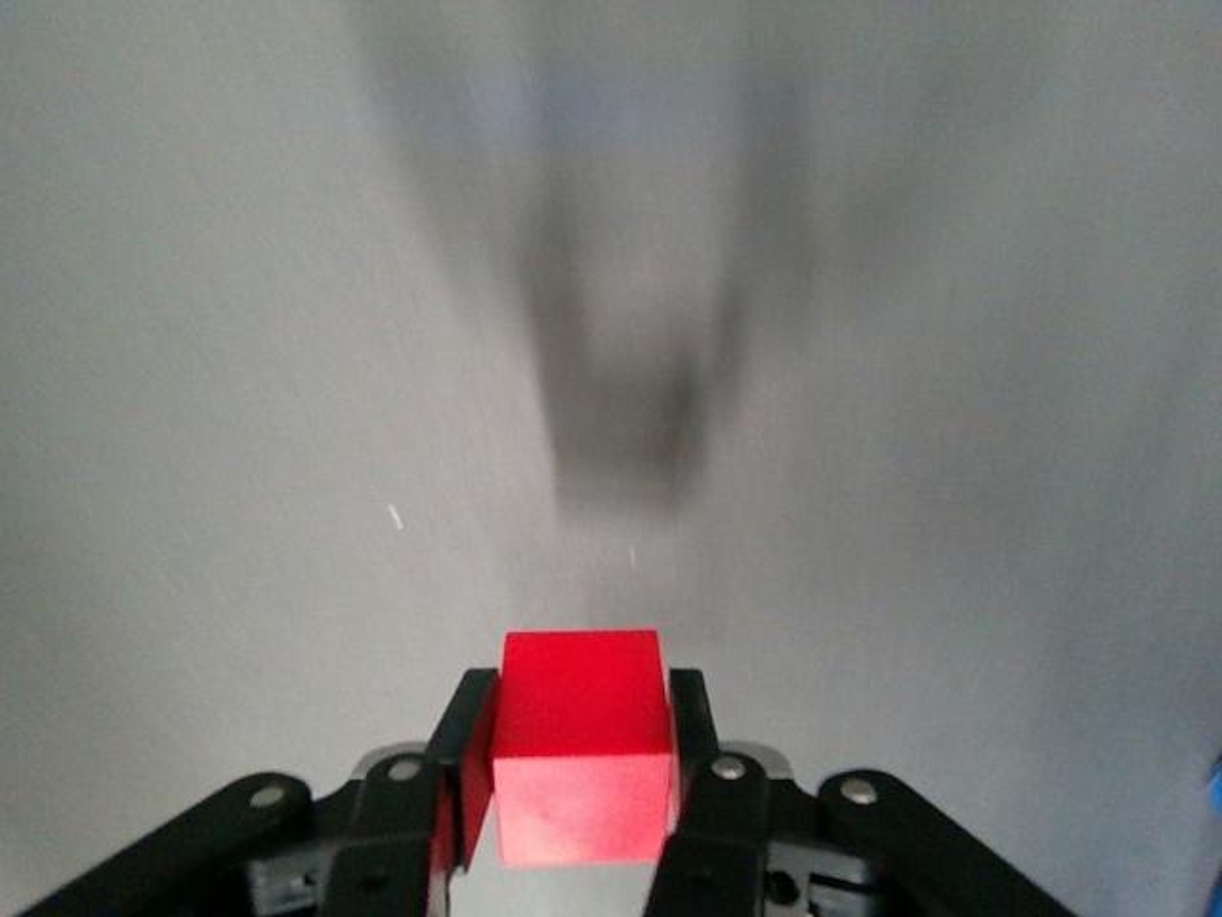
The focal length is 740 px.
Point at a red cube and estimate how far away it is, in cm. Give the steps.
Pixel: (583, 751)
Endpoints: (582, 630), (586, 861)
Span in pixels = sqrt((586 - 582)**2 + (861 - 630)**2) = 231 px
Physical span ~ 4.5 cm
Depth = focal length * physical span / span in pixels = 740 * 4.5 / 231 = 14.4 cm
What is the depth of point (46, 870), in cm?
28.2
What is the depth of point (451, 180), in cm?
16.0
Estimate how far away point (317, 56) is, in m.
0.15
